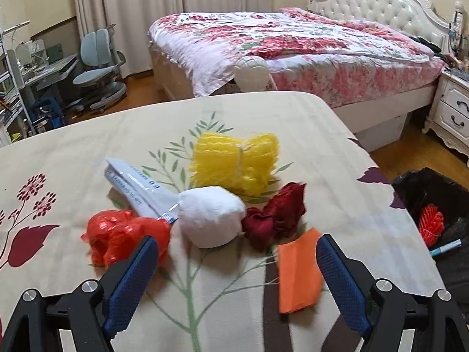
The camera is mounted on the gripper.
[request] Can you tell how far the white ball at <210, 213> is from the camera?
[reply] approx. 14.7 cm
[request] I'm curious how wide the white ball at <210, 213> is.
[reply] approx. 4.6 cm
